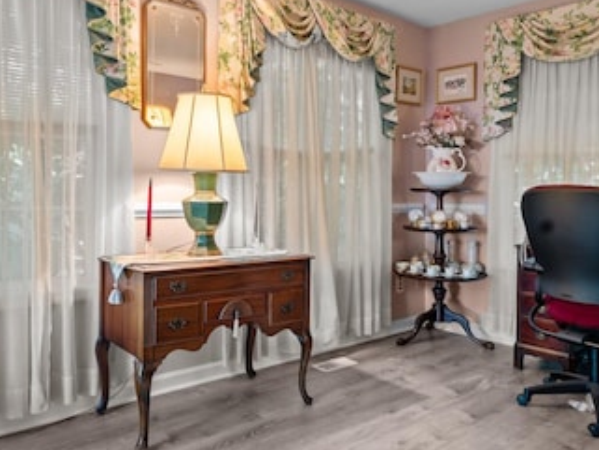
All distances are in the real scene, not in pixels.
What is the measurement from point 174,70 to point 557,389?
2534 mm

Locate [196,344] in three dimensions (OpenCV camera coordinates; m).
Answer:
(-0.46, 0.52, 2.28)

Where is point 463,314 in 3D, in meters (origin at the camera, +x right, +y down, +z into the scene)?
(1.22, 0.67, 4.14)

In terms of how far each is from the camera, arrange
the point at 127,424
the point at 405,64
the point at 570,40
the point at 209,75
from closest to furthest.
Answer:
the point at 127,424, the point at 209,75, the point at 570,40, the point at 405,64

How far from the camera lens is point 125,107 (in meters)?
2.51

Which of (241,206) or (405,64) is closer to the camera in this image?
(241,206)

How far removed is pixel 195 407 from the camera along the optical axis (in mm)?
2619

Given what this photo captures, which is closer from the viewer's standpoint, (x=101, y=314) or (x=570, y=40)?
(x=101, y=314)

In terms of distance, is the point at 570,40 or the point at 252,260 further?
the point at 570,40

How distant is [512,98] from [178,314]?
9.38 feet

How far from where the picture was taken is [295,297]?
264 centimetres

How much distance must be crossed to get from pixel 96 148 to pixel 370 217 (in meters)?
2.04

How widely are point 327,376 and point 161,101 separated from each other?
5.97 feet

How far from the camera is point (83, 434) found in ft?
7.50

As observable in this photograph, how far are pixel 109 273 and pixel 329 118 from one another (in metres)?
1.83

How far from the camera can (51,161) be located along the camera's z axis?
2.28 meters

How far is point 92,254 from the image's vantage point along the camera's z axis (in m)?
2.46

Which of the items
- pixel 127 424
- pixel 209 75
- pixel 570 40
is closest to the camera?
pixel 127 424

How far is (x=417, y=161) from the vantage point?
14.0ft

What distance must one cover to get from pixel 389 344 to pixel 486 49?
227 centimetres

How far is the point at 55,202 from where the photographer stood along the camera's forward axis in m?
2.32

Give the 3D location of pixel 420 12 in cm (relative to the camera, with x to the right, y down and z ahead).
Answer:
(89, -160, 393)

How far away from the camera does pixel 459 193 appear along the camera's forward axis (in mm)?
4171
